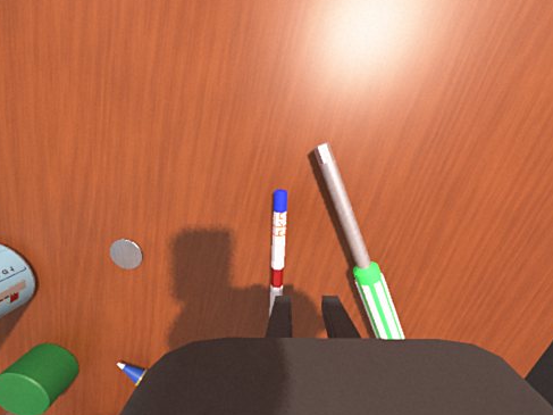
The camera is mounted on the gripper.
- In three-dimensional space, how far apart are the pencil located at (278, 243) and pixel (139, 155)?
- ~104 mm
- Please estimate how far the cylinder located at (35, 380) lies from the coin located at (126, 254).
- ~115 mm
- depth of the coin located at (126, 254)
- ~163 mm
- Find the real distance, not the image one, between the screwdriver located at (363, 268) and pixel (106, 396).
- ~250 mm
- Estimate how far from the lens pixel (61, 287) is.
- ~176 mm
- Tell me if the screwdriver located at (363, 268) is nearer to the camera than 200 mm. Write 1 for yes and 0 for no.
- 1
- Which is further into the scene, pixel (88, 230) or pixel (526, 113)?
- pixel (88, 230)
